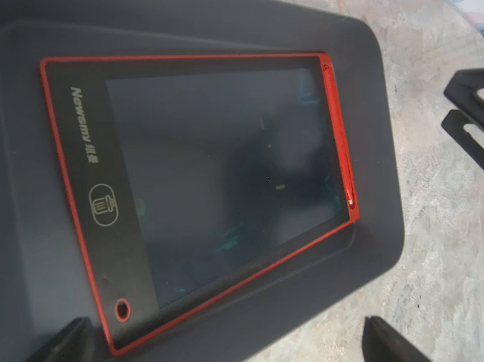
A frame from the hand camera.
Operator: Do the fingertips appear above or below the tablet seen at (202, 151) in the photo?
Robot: below
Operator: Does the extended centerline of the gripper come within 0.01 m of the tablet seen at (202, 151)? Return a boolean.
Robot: false
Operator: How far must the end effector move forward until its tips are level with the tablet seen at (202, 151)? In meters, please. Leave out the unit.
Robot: 0.106
